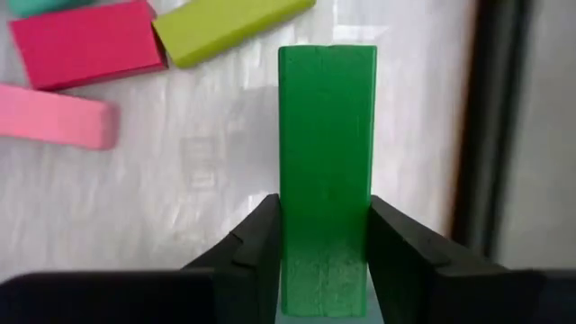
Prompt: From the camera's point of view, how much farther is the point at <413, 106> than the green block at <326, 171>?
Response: 78 millimetres

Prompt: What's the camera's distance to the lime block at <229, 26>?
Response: 140 millimetres

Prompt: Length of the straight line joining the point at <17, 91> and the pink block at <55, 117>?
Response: 20 millimetres

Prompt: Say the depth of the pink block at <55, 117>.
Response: 142 millimetres

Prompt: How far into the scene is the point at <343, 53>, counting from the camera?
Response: 87 millimetres

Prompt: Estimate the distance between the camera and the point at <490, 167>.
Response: 164 millimetres

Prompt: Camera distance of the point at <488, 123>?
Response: 162 millimetres

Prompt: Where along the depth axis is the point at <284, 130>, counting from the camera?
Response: 90 millimetres

